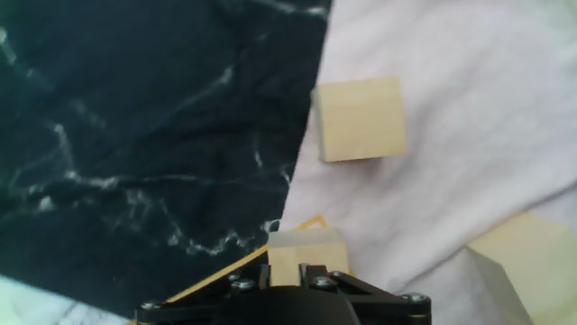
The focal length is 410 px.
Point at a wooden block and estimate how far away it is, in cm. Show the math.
Pixel: (357, 106)
Edge pixels: (319, 123), (403, 115)
Size in pixels = √((403 − 319)² + (123 − 115)²) = 84 px
True size ≈ 6.3 cm
Depth = focal length × true size / size in pixels = 410 × 6.3 / 84 = 30.8 cm
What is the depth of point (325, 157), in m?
0.307
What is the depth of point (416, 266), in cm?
36.4
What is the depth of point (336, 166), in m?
0.358
